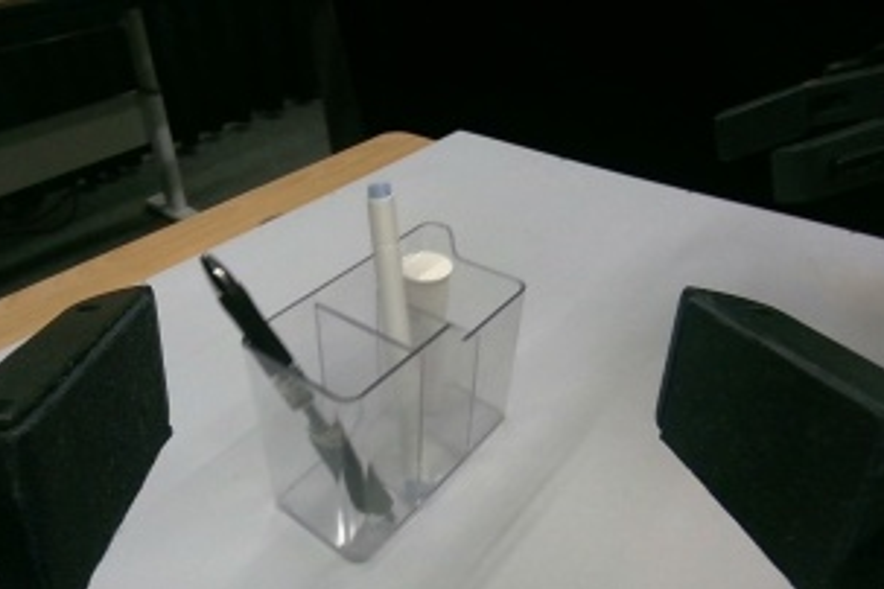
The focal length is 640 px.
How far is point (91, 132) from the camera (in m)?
1.725
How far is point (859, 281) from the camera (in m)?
0.441
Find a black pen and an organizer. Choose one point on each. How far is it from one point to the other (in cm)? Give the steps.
Black pen: pixel (369, 497), depth ≈ 26.7 cm
Organizer: pixel (386, 406), depth ≈ 24.0 cm
Difference in the image plane ≈ 4.1 cm
Depth difference = 26.7 - 24.0 = 2.7 cm
Total distance = √(difference in the image plane² + depth difference²) = √(4.1² + 2.7²) = 4.9 cm
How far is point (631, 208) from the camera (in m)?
0.544
